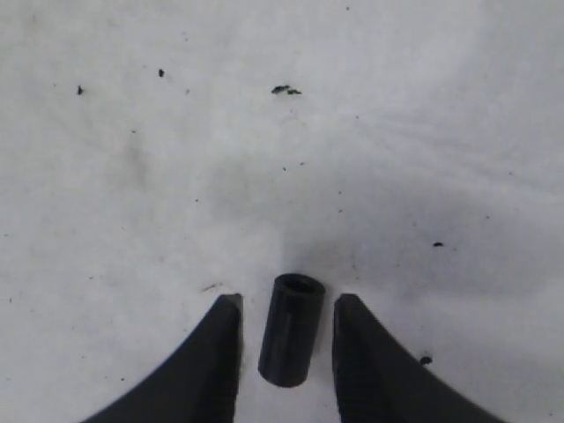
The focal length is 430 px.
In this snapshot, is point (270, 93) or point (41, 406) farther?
point (41, 406)

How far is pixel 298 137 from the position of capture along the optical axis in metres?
0.15

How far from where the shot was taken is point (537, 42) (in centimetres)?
13.9

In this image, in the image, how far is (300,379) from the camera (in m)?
0.15

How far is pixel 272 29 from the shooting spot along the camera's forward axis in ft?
0.47

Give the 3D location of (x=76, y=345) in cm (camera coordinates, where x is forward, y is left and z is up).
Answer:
(17.3, 8.3, -6.0)

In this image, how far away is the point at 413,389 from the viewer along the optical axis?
69 mm

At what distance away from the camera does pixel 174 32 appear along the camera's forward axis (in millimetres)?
145

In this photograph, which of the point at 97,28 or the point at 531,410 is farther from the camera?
the point at 531,410

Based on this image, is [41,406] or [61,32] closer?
[61,32]

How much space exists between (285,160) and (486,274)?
0.08 m

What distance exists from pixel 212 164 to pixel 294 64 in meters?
0.04

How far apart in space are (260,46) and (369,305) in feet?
0.33

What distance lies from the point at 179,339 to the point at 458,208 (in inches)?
4.57

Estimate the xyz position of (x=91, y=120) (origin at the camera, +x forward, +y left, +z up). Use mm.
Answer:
(153, 68, 26)

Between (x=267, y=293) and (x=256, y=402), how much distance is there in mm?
47

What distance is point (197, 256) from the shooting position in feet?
0.53

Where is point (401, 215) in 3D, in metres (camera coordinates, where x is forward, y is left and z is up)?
(0.154, -0.041, -0.008)

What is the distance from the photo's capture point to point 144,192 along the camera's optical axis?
158 millimetres

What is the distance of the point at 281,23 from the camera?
0.466 feet

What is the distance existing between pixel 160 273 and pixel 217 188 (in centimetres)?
4.0
